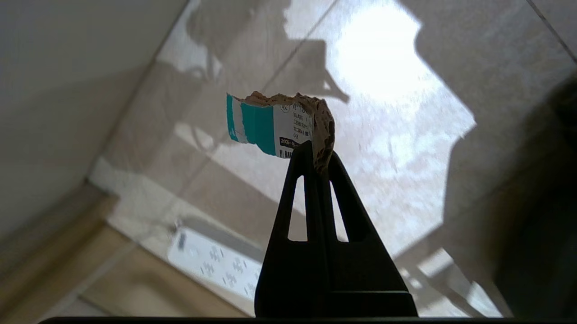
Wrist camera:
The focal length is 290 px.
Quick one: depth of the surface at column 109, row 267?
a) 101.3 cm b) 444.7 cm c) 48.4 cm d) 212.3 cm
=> c)
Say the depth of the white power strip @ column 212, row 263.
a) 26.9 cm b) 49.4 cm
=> b)
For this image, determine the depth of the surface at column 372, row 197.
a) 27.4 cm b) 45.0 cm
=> b)
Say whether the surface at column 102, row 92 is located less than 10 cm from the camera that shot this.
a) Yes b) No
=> b)
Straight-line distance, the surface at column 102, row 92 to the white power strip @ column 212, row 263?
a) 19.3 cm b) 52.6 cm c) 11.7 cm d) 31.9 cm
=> d)
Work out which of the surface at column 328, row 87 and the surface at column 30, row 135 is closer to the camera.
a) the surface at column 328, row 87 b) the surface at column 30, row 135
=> b)
